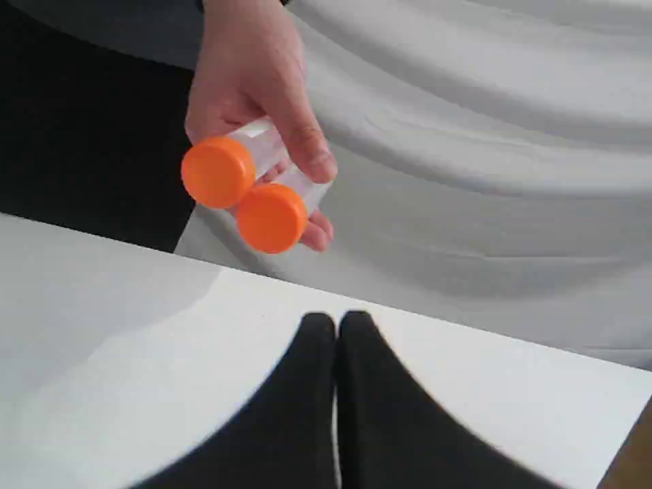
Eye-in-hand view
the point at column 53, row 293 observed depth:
0.580 m
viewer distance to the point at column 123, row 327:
0.559 m
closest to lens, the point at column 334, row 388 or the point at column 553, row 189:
the point at column 334, row 388
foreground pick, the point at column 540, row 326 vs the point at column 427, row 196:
the point at column 427, row 196
